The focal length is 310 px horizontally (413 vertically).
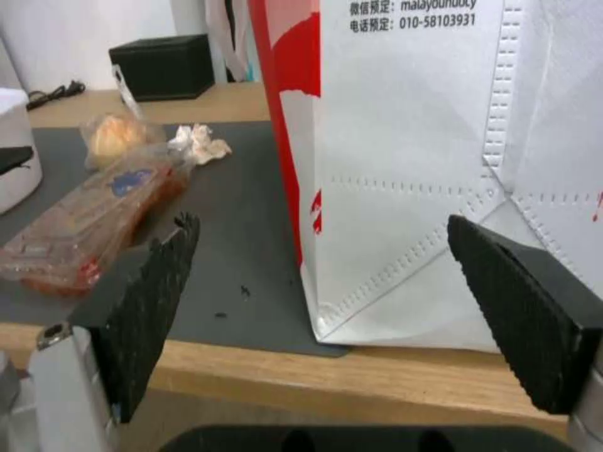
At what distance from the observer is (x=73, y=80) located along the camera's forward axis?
89.3cm

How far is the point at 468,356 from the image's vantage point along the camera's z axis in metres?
0.215

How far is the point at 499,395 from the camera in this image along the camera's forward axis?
19.5cm

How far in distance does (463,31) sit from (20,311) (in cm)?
37.5

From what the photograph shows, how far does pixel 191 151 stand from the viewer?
44.9 cm

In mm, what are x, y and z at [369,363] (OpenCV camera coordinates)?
(47, 73, 217)

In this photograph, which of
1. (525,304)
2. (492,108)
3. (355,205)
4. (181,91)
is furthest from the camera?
(181,91)

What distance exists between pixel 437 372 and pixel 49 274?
0.329 metres

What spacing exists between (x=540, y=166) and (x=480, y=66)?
0.169ft

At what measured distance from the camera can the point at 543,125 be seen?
14.9 cm

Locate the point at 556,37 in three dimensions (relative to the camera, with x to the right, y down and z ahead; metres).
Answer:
(0.115, -0.064, 0.137)

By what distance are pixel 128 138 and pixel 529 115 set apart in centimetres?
49.5

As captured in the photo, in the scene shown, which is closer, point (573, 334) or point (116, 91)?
point (573, 334)

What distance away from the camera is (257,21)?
213mm

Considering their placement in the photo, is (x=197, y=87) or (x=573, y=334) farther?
(x=197, y=87)

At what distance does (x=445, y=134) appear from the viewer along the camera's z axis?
0.160m

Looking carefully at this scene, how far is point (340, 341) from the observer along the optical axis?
218mm

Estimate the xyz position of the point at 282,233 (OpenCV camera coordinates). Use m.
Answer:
(-0.022, 0.006, 0.321)

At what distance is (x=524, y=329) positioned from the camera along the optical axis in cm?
8.6

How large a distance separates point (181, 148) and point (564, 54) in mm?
430

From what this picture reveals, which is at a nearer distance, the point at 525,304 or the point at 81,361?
the point at 81,361

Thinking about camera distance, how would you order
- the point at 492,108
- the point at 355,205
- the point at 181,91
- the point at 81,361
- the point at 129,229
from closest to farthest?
the point at 81,361
the point at 492,108
the point at 355,205
the point at 129,229
the point at 181,91

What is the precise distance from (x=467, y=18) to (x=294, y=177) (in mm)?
120
